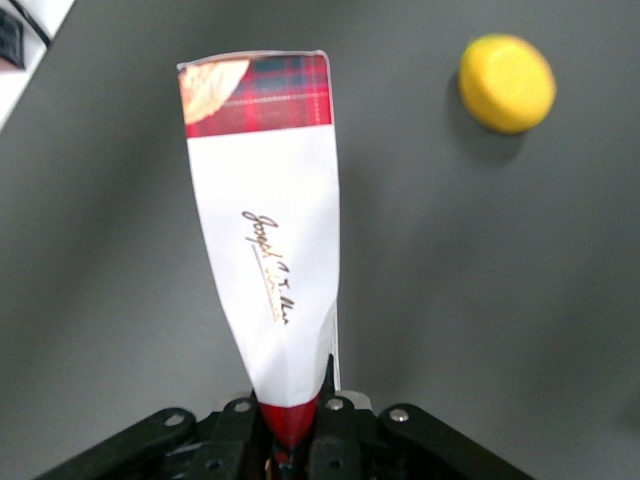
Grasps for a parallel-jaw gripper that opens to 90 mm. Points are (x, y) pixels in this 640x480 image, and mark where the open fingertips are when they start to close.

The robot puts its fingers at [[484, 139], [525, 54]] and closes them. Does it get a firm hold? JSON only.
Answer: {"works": true}

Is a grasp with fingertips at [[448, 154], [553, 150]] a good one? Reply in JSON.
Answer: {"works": false, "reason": "misses"}

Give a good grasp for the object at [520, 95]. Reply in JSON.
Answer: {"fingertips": [[458, 130], [511, 38]]}

